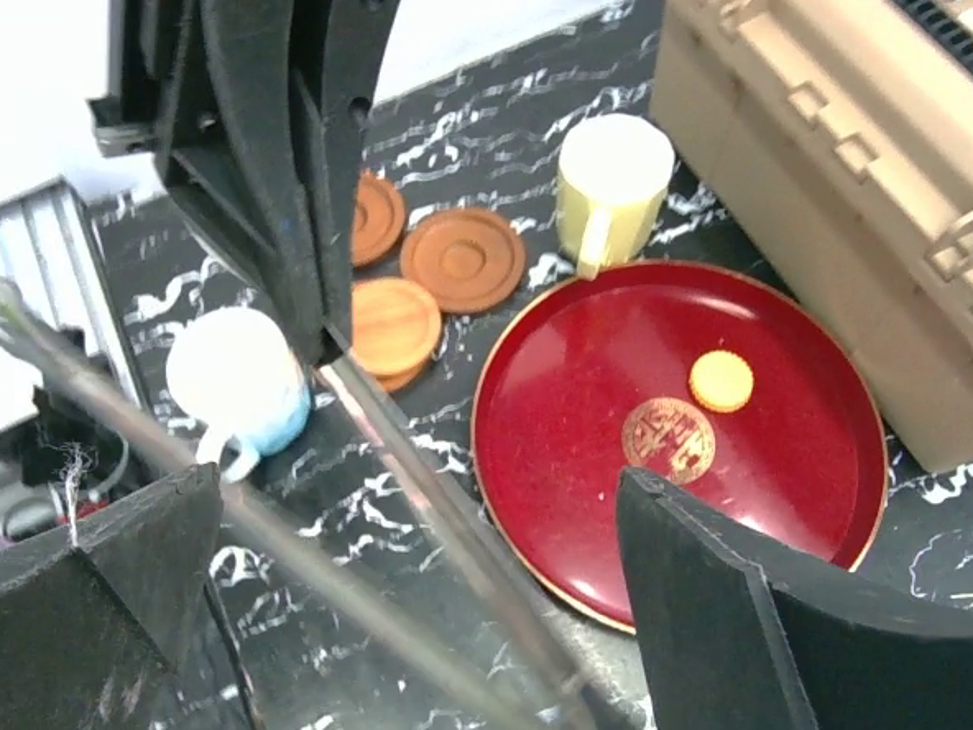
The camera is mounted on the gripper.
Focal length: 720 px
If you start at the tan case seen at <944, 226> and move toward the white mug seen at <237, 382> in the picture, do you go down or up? Down.
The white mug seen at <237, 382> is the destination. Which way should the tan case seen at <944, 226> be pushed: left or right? Left.
